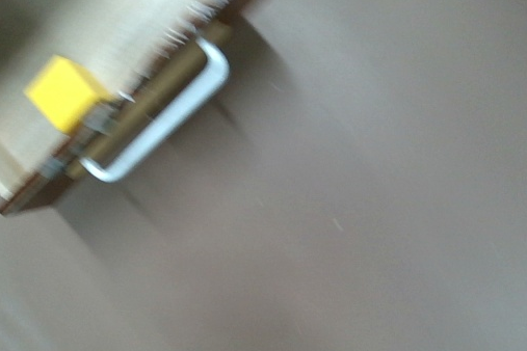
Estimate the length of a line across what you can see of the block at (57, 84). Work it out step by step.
Physical size ~ 5.5 cm
Edge pixels: (43, 69), (84, 113)
Apparent size = sqrt((84 - 43)**2 + (113 - 69)**2) = 60 px
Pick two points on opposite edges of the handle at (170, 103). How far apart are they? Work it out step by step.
Physical size ~ 17.0 cm
Edge pixels: (97, 178), (221, 51)
Apparent size = sqrt((221 - 97)**2 + (178 - 51)**2) = 177 px
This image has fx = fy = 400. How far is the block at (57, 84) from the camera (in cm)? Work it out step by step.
Distance = focal length * physical size / apparent size = 400 * 5.5 / 60 = 36.7 cm
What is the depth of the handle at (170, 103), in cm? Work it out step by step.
Distance = focal length * physical size / apparent size = 400 * 17.0 / 177 = 38.4 cm
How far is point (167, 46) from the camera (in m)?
0.34
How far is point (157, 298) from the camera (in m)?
0.56
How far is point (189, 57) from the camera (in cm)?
36.7
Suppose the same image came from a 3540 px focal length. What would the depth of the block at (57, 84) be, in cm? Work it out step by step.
Distance = focal length * physical size / apparent size = 3540 * 5.5 / 60 = 324.5 cm
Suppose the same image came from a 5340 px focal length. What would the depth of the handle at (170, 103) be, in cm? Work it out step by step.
Distance = focal length * physical size / apparent size = 5340 * 17.0 / 177 = 512.9 cm
